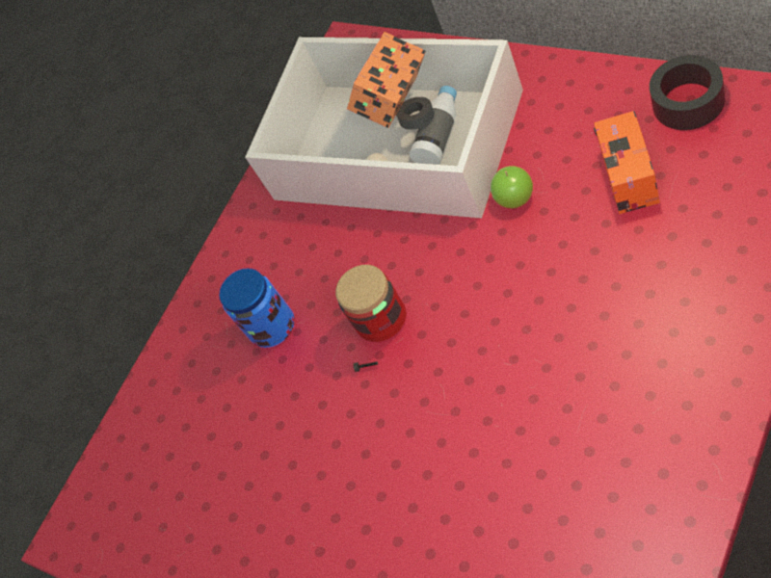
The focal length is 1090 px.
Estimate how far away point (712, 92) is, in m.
1.631
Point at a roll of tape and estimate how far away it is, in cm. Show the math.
Pixel: (686, 75)
Endpoints: (650, 98), (722, 86)
Span in pixels = sqrt((722 - 650)^2 + (98 - 86)^2) = 73 px
Real span ≈ 10.6 cm
Depth = focal length * real span / span in pixels = 1090 * 10.6 / 73 = 158.3 cm
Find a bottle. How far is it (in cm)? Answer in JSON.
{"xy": [436, 129], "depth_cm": 176.4}
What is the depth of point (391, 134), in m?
1.855
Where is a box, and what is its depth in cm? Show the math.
Pixel: (627, 162)
Endpoints: (614, 116), (640, 207)
Span in pixels = sqrt((640 - 614)^2 + (207 - 116)^2) = 95 px
Real span ≈ 14.3 cm
Depth = focal length * real span / span in pixels = 1090 * 14.3 / 95 = 164.1 cm
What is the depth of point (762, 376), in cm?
142.8
